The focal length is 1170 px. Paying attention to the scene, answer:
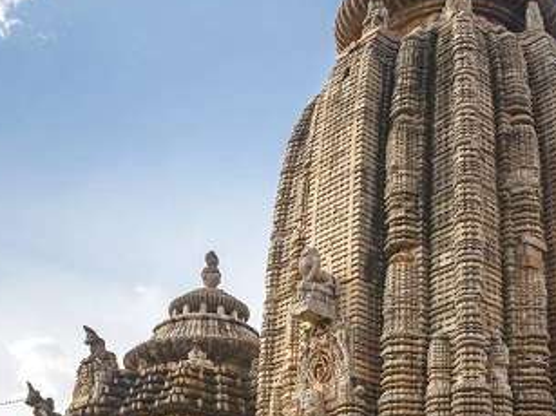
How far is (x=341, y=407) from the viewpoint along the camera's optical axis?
24.0 meters

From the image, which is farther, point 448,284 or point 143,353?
point 143,353

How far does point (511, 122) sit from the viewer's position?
87.9 feet

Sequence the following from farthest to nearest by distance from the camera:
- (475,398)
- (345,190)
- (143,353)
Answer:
(143,353)
(345,190)
(475,398)

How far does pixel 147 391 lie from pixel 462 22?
1332cm

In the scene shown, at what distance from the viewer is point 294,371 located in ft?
86.1

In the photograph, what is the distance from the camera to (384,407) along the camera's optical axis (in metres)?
23.8

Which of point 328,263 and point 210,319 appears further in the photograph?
point 210,319

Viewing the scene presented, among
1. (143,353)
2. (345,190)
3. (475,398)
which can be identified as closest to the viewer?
(475,398)

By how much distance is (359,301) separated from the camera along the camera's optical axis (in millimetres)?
25177

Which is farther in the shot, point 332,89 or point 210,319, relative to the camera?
point 210,319

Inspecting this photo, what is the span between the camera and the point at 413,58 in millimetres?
27941

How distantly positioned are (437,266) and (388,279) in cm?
111

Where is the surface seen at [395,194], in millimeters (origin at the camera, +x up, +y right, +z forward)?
(300, 2603, 25771)

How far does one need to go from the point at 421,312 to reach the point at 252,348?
12.5 meters

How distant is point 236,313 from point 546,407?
1561 centimetres

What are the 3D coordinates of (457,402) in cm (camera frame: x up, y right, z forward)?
(-381, 351, 2266)

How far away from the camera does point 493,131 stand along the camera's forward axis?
26.5 metres

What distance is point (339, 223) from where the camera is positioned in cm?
2643

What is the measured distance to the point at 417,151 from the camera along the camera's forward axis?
26.6 metres

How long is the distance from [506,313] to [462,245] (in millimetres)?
1793

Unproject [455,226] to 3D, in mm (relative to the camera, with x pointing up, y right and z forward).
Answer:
(-400, 3748, 24563)

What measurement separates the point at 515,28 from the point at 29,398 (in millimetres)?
16926
